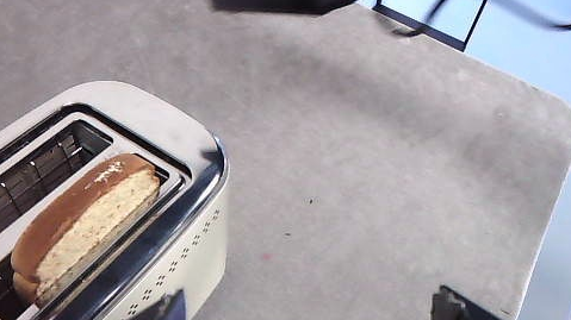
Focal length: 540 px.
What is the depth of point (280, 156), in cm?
65.6
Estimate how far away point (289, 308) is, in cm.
54.1
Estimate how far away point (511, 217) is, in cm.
64.6
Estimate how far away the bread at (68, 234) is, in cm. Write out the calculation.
True size ≈ 10.7 cm
Opposite edges: (14, 286), (146, 160)
Size in the image = √((146 - 14)² + (286 - 160)²) = 182 px
Distance = focal length × true size / size in the image = 540 × 10.7 / 182 = 31.7 cm
